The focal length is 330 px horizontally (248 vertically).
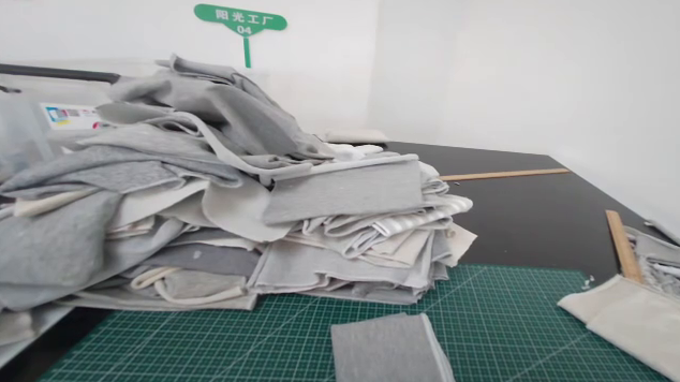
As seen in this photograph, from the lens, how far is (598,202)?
0.737m

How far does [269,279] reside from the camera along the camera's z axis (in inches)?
17.08

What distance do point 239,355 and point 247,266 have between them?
0.413 ft

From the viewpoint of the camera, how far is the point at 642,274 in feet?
1.501

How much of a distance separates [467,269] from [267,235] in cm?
30.3

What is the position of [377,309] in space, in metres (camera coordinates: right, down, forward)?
(0.052, 0.195, 0.421)

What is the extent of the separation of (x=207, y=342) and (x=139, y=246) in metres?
0.158

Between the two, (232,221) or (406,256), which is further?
(232,221)

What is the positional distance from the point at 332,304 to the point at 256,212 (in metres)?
0.178

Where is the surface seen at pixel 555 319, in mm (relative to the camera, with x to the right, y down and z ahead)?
(278, 221, 388)

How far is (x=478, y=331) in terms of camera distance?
1.244 ft

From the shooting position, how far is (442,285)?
0.457 metres

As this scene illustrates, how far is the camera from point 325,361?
36.0 cm

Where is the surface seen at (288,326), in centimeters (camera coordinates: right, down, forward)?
(-5.2, 20.1, 40.6)

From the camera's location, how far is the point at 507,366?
33.7 cm

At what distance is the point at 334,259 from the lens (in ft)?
1.374

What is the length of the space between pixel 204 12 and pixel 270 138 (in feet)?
4.004

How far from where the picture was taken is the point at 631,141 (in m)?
0.983

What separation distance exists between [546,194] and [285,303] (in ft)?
2.364

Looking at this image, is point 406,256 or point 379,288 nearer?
point 406,256
